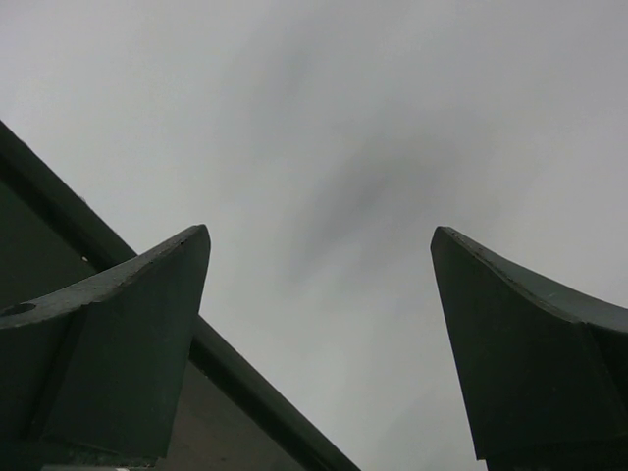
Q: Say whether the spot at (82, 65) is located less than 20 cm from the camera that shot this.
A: No.
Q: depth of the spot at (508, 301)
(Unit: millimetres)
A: 94 mm.
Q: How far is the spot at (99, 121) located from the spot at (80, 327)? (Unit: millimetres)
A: 309 mm.
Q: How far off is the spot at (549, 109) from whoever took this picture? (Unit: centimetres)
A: 29.3 cm.
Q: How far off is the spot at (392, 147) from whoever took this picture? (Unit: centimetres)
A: 30.4 cm.
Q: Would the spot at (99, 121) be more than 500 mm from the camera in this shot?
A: No.
